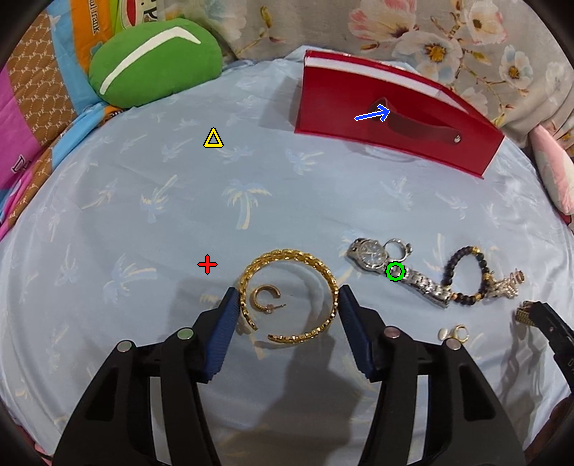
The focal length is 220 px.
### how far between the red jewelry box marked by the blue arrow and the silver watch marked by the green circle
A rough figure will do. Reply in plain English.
172 mm

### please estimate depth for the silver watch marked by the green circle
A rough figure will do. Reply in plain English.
Somewhere near 145 mm.

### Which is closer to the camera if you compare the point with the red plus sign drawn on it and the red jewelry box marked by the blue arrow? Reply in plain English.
It's the point with the red plus sign drawn on it.

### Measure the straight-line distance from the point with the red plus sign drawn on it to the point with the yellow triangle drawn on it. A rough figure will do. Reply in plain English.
~179 mm

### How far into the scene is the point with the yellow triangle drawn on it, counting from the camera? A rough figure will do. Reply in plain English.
Approximately 249 mm.

